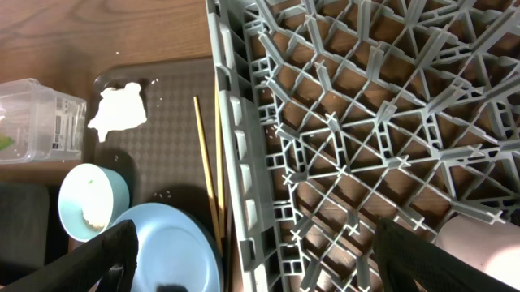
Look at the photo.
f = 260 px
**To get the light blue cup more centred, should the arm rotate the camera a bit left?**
yes

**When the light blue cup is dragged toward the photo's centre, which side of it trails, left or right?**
left

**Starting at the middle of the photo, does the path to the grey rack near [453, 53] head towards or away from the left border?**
away from

